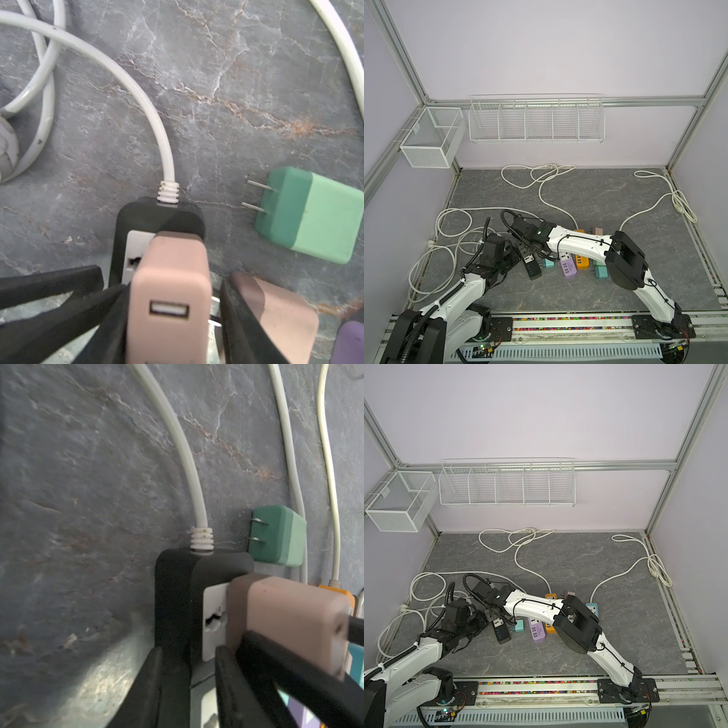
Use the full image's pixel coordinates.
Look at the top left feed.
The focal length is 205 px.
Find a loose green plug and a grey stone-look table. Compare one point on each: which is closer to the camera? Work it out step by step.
Loose green plug: pixel (311, 217), depth ≈ 11.0 cm
Grey stone-look table: pixel (264, 63), depth ≈ 14.0 cm
Compare the depths: 11.0 < 14.0
Closer: loose green plug
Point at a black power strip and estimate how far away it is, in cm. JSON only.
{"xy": [134, 214], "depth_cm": 11.1}
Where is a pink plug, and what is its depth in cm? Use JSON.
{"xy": [171, 284], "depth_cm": 6.3}
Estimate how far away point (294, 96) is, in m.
0.138
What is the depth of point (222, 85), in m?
0.141
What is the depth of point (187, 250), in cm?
8.1
